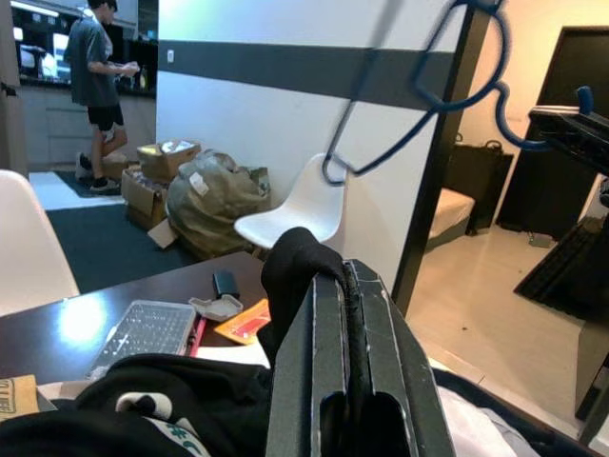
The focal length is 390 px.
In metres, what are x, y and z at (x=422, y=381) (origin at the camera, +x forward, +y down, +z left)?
(0.069, 0.027, -0.020)

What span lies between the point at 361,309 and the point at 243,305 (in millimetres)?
609

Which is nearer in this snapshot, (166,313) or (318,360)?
(318,360)

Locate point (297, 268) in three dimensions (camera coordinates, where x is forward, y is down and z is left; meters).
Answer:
(0.111, 0.011, 0.003)

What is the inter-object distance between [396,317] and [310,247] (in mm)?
40

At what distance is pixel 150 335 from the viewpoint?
51.0 centimetres

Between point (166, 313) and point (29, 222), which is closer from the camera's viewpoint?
point (166, 313)

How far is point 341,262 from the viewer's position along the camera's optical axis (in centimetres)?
10.8

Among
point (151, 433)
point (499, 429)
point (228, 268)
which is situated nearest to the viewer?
point (151, 433)

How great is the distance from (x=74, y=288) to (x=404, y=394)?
1.126 metres

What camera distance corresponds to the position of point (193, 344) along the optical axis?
550 millimetres

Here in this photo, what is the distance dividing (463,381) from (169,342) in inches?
14.94

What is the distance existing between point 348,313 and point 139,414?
0.231m

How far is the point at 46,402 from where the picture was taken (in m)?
0.274

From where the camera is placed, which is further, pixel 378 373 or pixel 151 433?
pixel 151 433

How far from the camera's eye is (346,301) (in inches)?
3.49

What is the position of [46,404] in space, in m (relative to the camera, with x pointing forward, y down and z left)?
(0.271, 0.122, 0.182)

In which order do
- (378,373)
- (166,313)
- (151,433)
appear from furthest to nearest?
(166,313)
(151,433)
(378,373)

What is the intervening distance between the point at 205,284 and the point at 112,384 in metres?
0.443

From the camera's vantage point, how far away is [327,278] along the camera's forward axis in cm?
9.6

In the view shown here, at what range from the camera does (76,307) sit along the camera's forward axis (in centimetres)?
60.6

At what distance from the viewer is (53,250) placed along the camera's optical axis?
99.3cm

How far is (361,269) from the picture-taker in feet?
0.331
